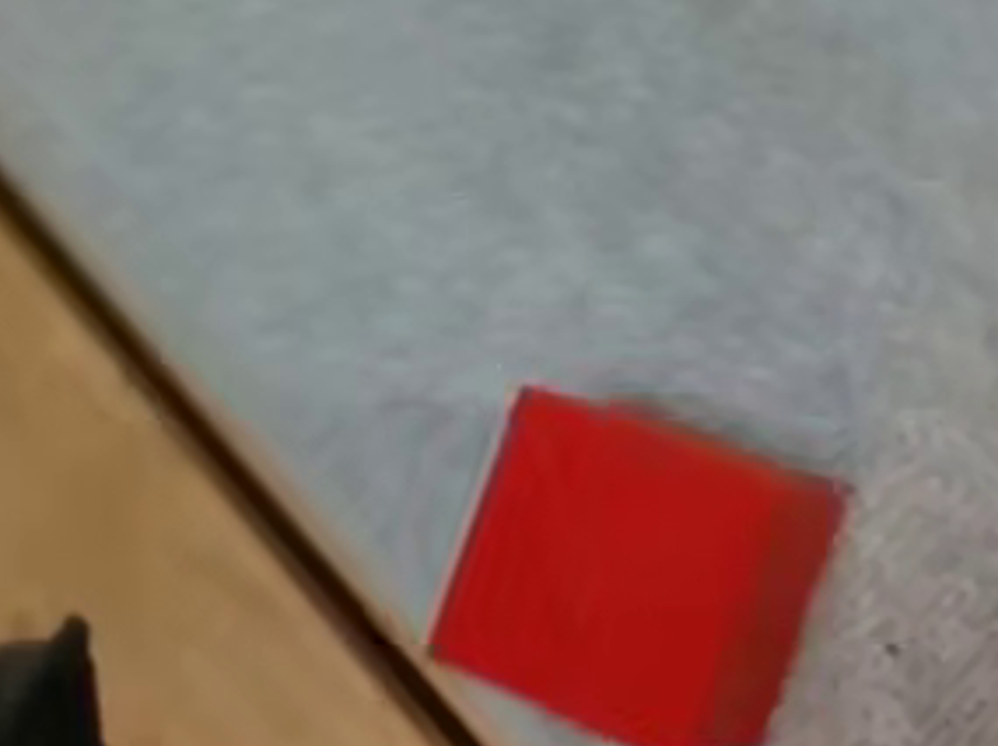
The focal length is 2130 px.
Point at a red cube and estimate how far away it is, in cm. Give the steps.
Position in the image: (642, 572)
Edge pixels: (475, 516), (799, 641)
Size in pixels = √((799 − 475)² + (641 − 516)²) = 347 px
Real size ≈ 5.1 cm
Distance from the camera = focal length × real size / size in pixels = 2130 × 5.1 / 347 = 31.3 cm
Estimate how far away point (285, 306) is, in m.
0.36
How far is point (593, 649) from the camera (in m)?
0.29
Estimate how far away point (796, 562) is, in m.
0.30
